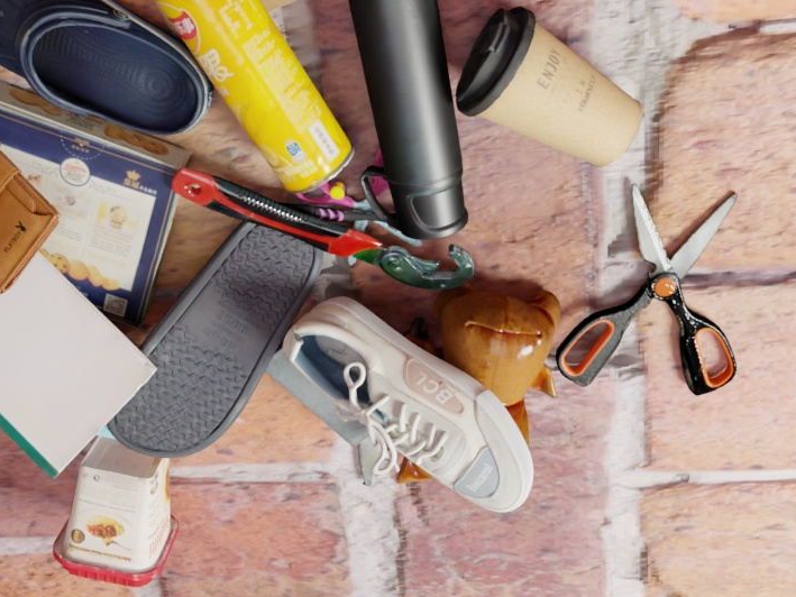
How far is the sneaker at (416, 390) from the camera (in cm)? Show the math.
Opposite edges: (284, 339), (526, 499)
True size across the line of sight ≈ 24.2 cm
Size in the image = √((526 - 284)² + (499 - 339)²) = 290 px
Focal length ≈ 1030 px
Depth = focal length · true size / size in the image = 1030 · 24.2 / 290 = 86.0 cm
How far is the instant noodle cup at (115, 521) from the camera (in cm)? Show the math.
Opposite edges: (142, 454), (99, 580)
True size across the line of sight ≈ 14.0 cm
Size in the image = √((142 - 99)² + (580 - 454)²) = 133 px
Depth = focal length · true size / size in the image = 1030 · 14.0 / 133 = 108.4 cm
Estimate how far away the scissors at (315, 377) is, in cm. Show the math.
Opposite edges: (286, 337), (396, 466)
True size across the line of sight ≈ 16.7 cm
Size in the image = √((396 - 286)² + (466 - 337)²) = 170 px
Depth = focal length · true size / size in the image = 1030 · 16.7 / 170 = 101.2 cm
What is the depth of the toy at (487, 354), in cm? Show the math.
Opposite edges: (469, 286), (425, 480)
True size across the line of sight ≈ 18.0 cm
Size in the image = √((469 - 425)² + (480 - 286)²) = 199 px
Depth = focal length · true size / size in the image = 1030 · 18.0 / 199 = 93.2 cm
